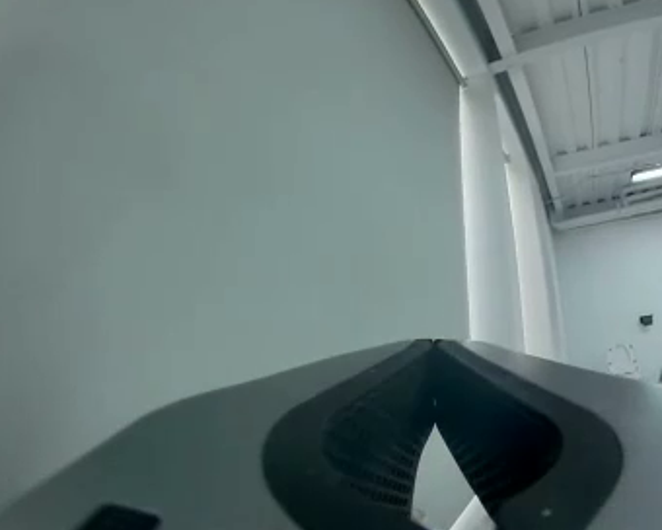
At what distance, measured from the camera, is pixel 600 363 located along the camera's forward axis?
292.8cm

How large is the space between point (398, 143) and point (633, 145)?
10.082ft

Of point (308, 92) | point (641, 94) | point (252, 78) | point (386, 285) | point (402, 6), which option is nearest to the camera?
point (252, 78)

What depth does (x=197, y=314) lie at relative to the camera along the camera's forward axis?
42.7cm

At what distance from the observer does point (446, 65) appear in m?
1.310

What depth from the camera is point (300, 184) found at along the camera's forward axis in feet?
1.881

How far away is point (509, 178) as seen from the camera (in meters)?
2.122

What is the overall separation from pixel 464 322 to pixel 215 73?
1.113 m

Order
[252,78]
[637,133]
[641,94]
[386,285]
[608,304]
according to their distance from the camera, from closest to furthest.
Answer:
[252,78] < [386,285] < [641,94] < [637,133] < [608,304]

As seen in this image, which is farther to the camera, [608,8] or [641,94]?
[641,94]

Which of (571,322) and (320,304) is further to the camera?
(571,322)

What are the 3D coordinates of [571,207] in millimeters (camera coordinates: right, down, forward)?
(3595, -746, 3394)

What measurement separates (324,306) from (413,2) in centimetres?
138.1

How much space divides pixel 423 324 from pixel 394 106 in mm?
703

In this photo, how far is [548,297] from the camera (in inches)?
73.58

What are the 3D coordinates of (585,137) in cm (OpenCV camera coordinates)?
(249.4, -122.5, 199.6)

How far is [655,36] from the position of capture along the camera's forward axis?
0.748 metres

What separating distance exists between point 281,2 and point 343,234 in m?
0.542

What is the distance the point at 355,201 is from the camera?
2.248 feet

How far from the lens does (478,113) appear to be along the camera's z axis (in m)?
1.343

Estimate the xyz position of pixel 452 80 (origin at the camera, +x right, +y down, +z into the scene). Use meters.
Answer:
(0.639, -1.052, 1.357)

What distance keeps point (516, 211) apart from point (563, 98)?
1.099m

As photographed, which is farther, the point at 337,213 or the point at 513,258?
the point at 513,258
